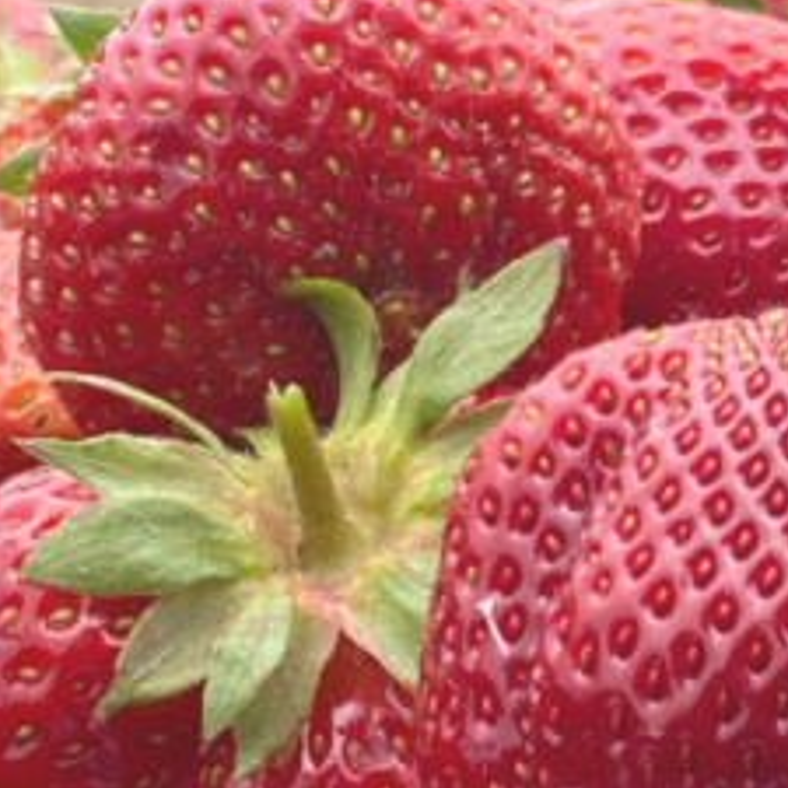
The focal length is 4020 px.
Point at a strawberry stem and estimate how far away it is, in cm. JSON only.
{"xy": [309, 485], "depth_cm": 23.7}
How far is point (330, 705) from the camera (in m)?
0.24
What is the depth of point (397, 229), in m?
0.25
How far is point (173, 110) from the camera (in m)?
0.25
